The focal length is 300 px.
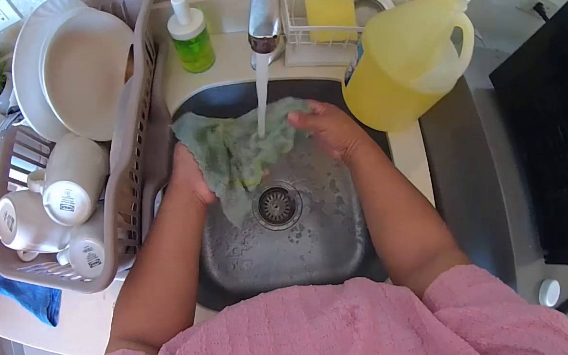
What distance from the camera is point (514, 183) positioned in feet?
1.025

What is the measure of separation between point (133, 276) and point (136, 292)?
2.2 cm

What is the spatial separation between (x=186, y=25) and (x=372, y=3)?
32.4 centimetres

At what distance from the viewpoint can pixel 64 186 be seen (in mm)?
258

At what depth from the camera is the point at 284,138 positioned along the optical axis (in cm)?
43.2

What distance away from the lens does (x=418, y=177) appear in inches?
18.70

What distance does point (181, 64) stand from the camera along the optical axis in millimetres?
497

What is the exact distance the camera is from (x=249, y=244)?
637mm

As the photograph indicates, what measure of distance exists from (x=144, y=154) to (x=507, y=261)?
0.542m

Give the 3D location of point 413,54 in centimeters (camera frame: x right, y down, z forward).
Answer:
(15.2, -14.7, 30.6)

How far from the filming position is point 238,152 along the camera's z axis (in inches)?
16.38

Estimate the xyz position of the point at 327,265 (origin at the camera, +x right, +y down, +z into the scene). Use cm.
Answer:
(9.6, 19.5, 63.4)

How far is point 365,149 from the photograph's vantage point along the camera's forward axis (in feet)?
1.358

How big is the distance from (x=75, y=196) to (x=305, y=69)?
0.413 m

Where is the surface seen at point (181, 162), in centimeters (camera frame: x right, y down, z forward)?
(-13.4, -2.0, 37.0)

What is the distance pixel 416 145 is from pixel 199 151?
363 millimetres

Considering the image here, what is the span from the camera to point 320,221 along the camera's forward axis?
26.20 inches
